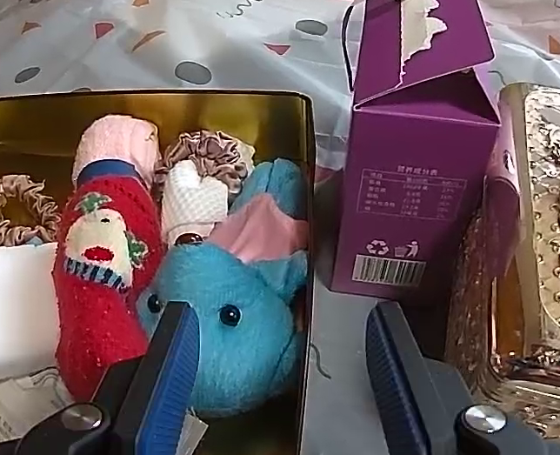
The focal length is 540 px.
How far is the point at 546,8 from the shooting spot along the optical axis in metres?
0.551

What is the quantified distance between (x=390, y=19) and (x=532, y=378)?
16.8 centimetres

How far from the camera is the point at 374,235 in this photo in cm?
24.4

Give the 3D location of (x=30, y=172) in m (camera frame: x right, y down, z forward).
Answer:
(-0.177, -0.036, 0.351)

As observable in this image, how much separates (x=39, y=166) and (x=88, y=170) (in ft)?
0.313

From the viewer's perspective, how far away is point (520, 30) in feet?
1.790

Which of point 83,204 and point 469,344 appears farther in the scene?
point 83,204

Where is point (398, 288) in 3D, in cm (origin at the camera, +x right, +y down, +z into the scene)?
(6.0, 3.2, 26.9)

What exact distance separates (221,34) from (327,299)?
0.288m

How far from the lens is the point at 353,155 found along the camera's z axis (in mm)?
212

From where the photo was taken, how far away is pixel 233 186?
29.6 centimetres

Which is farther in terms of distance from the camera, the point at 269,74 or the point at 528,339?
the point at 269,74

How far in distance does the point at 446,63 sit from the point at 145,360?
0.150 m

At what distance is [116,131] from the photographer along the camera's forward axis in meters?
0.306

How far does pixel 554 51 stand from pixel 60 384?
565 mm

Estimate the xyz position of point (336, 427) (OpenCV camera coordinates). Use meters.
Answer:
(0.025, 0.090, 0.227)

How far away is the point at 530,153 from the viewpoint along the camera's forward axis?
206mm

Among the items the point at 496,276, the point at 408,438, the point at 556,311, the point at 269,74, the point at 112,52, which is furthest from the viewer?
the point at 112,52

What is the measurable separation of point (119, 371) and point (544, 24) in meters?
0.620

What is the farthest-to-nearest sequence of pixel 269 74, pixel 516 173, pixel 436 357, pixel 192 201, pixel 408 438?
pixel 269 74
pixel 192 201
pixel 436 357
pixel 516 173
pixel 408 438

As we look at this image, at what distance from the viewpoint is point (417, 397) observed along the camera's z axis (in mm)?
85

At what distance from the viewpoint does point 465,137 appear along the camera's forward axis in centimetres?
19.8

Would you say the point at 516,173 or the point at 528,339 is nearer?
the point at 528,339
